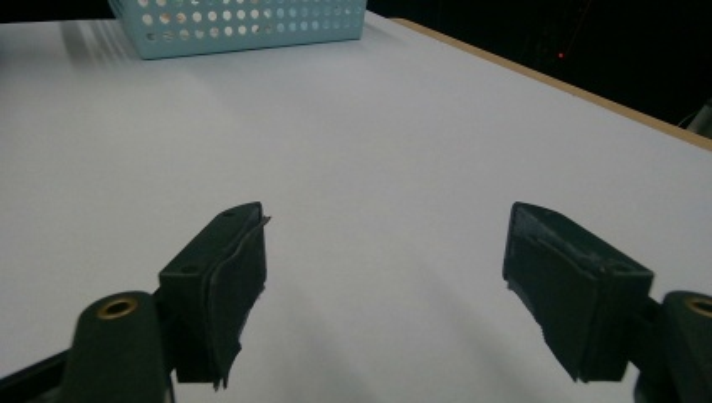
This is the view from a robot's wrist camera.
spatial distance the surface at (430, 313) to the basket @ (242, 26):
14.0 inches
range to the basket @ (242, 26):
15.1 inches
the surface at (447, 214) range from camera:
8.8 inches
